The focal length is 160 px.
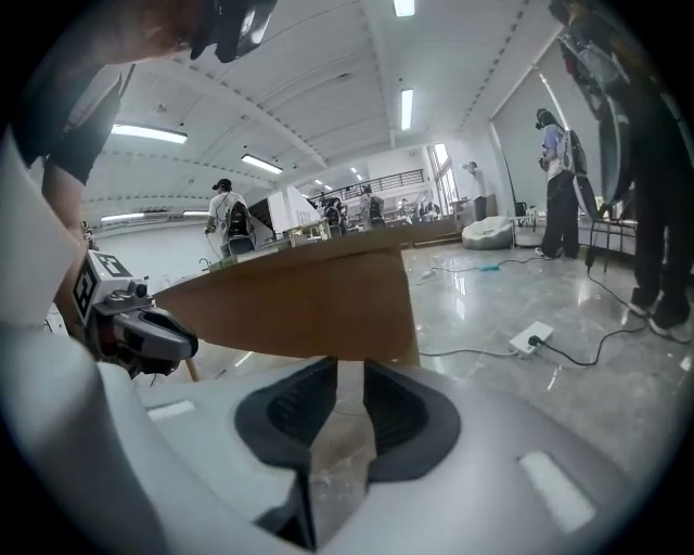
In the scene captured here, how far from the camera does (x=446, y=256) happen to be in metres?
2.20

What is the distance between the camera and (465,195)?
3766 mm

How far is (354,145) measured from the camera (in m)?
3.51

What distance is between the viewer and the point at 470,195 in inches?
139.72

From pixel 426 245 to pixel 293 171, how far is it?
4.18 metres

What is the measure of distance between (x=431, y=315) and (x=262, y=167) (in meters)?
4.12

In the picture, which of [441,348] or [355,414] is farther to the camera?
[441,348]

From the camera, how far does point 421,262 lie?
83.78 inches

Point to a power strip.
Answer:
(531, 338)

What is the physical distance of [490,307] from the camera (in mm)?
709

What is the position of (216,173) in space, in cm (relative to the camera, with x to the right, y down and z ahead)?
(-317.3, -246.9, 287.3)

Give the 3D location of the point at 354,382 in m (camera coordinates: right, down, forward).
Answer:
(0.017, 0.369, 0.518)

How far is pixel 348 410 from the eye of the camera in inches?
15.81

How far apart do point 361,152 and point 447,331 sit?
15.418ft

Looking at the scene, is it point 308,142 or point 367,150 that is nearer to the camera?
point 308,142

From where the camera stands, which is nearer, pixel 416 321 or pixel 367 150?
pixel 416 321

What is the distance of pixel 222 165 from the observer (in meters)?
2.76

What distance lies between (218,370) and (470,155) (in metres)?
5.62
